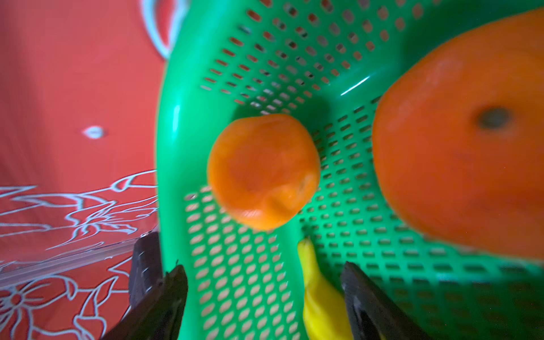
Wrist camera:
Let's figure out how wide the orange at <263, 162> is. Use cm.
6.8 cm.
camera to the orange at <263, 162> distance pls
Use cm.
11.0 cm.
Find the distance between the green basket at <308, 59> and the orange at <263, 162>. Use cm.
6.1 cm.
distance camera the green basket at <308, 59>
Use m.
0.110 m.
